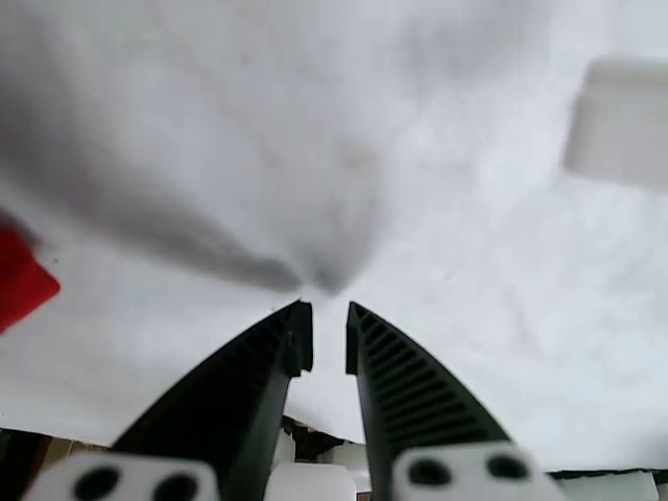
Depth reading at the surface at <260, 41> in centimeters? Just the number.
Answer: 6.8
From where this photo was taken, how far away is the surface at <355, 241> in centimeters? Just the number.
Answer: 10.7
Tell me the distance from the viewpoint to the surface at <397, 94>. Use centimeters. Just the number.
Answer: 7.5
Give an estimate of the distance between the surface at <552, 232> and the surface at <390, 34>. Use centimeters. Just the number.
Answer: 5.9
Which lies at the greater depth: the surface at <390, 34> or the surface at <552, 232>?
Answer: surface at <552, 232>
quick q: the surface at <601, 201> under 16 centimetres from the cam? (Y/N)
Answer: Y
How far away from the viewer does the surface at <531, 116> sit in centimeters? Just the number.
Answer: 7.8
